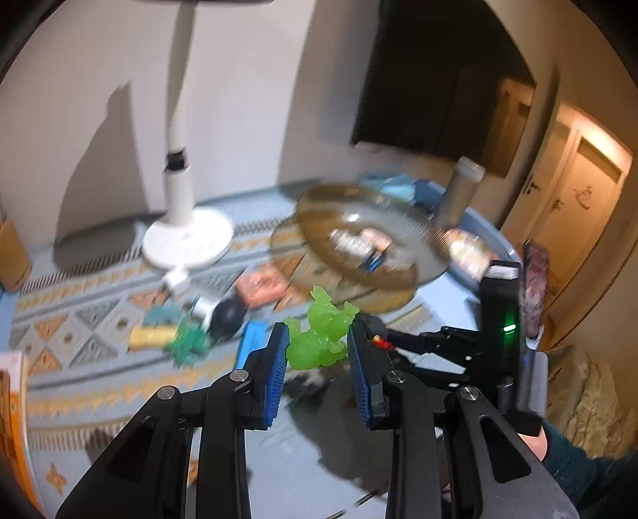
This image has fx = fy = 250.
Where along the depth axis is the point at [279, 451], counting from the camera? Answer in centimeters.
18.5
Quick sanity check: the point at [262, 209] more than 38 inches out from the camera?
no
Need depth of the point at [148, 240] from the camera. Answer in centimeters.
32.5
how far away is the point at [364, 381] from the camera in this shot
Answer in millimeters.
77
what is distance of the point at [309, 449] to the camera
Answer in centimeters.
19.1
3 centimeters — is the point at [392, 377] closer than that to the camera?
no
